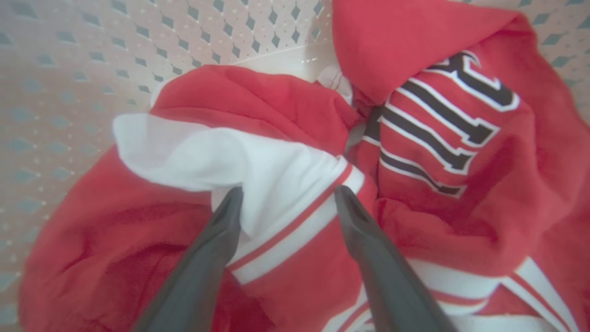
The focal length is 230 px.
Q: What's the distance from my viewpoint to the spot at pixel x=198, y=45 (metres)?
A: Maybe 0.151 metres.
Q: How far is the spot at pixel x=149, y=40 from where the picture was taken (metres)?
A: I'd estimate 0.137 metres.
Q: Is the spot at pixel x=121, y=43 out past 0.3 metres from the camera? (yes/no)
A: No
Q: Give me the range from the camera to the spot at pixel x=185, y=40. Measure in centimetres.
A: That's 14.6 centimetres.
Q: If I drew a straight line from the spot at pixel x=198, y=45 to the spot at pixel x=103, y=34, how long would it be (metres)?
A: Approximately 0.054 metres.
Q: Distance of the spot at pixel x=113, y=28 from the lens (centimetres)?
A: The camera is 11.9 centimetres from the spot at pixel x=113, y=28.
